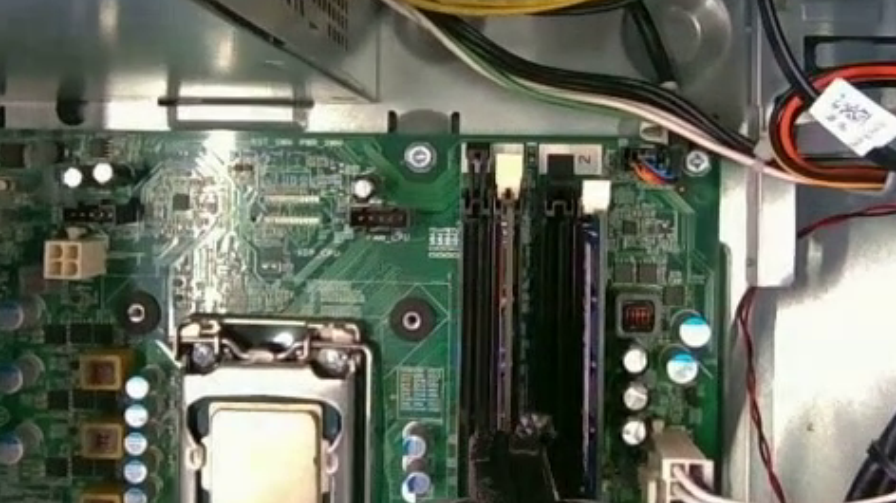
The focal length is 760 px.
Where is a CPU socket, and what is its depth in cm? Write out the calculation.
Pixel: (276, 390)
Endpoints: (182, 442), (368, 439)
Apparent span = √((368 - 182)² + (442 - 439)²) = 186 px
True span ≈ 4.8 cm
Distance from the camera = focal length × true span / apparent span = 760 × 4.8 / 186 = 19.6 cm
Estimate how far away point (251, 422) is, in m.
0.195
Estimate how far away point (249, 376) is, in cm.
19.6
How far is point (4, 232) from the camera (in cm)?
20.6
